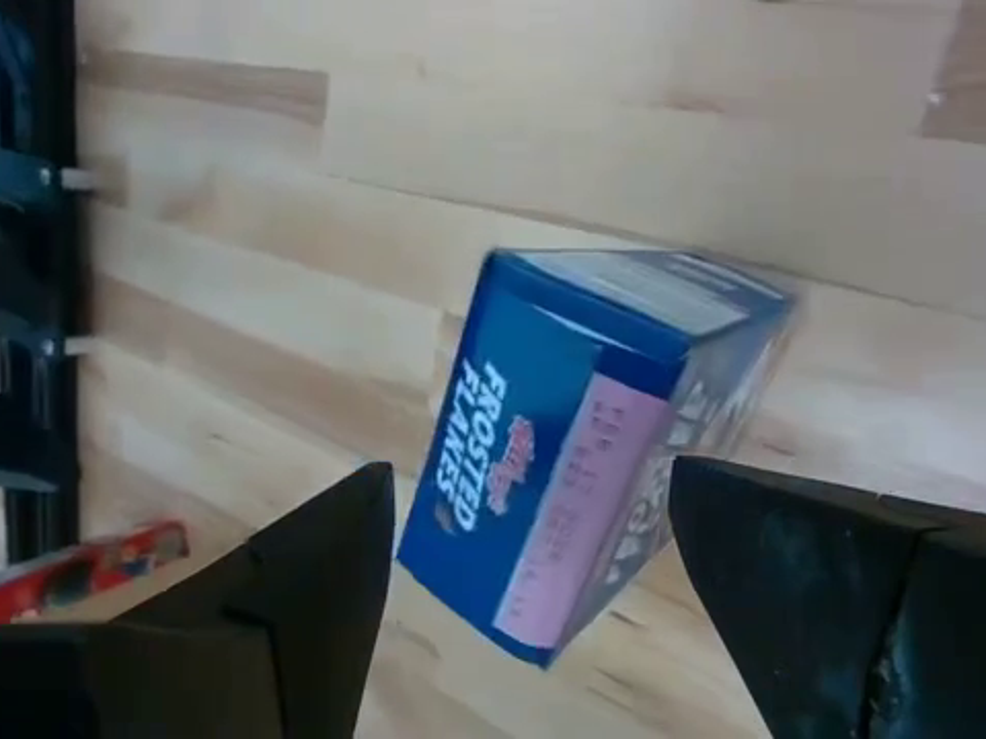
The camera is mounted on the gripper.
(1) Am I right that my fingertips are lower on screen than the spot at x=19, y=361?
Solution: Yes
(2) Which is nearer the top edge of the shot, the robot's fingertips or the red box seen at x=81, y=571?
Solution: The robot's fingertips
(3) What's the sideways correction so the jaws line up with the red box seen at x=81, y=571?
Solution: Left 23.0 centimetres
